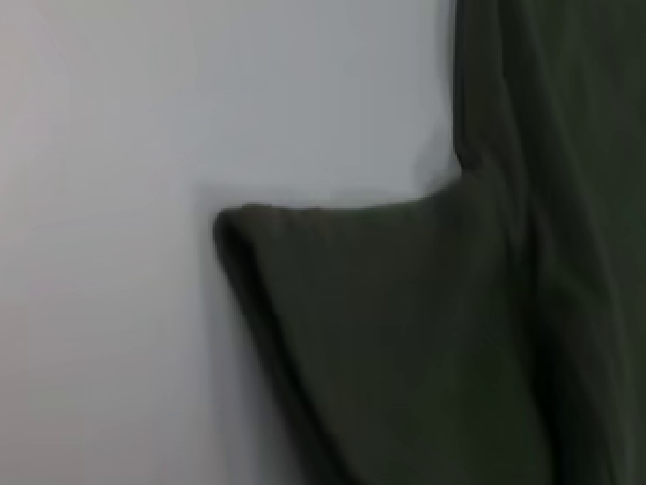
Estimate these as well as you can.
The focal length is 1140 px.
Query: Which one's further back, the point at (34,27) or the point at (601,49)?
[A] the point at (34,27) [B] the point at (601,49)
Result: [B] the point at (601,49)
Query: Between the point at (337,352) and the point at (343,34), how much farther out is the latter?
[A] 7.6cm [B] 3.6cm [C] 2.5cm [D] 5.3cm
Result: [D] 5.3cm
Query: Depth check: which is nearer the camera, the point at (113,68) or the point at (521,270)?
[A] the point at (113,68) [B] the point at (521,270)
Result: [A] the point at (113,68)
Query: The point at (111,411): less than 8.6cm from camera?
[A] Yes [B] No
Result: [B] No
